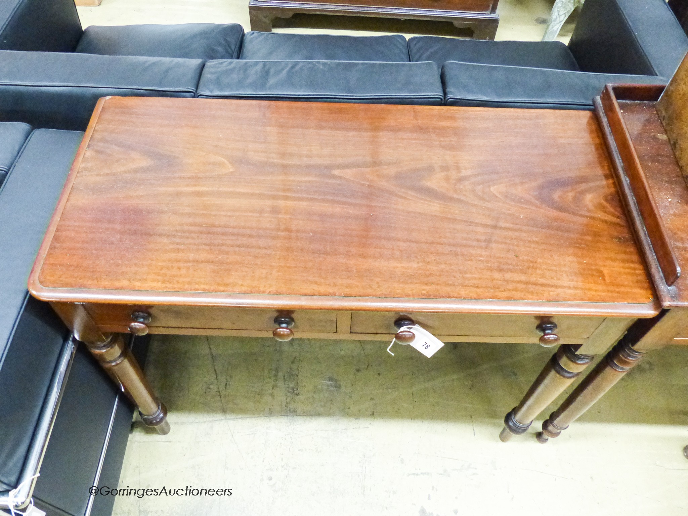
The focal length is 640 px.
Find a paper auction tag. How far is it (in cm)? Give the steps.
Pixel: (422, 341)
Endpoints: (392, 340), (443, 345)
Apparent span = sqrt((443 - 392)^2 + (345 - 340)^2) = 51 px
Physical span: about 9.1 cm
Depth = focal length * physical span / apparent span = 640 * 9.1 / 51 = 114.2 cm
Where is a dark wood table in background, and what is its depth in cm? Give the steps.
Pixel: (342, 232)
Endpoints: (53, 222), (631, 237)
Apparent span = sqrt((631 - 53)^2 + (237 - 222)^2) = 578 px
Physical span: about 103.3 cm
Depth = focal length * physical span / apparent span = 640 * 103.3 / 578 = 114.4 cm
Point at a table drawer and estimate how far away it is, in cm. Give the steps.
Pixel: (212, 318)
Endpoints: (90, 314), (336, 320)
Apparent span = sqrt((336 - 90)^2 + (320 - 314)^2) = 246 px
Physical span: about 43.4 cm
Depth = focal length * physical span / apparent span = 640 * 43.4 / 246 = 112.9 cm
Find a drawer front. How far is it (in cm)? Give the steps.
Pixel: (475, 324)
Endpoints: (351, 322), (596, 326)
Apparent span = sqrt((596 - 351)^2 + (326 - 322)^2) = 245 px
Physical span: about 43.6 cm
Depth = focal length * physical span / apparent span = 640 * 43.6 / 245 = 113.9 cm
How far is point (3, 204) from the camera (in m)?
1.279
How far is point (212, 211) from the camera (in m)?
1.145
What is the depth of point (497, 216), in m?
1.154
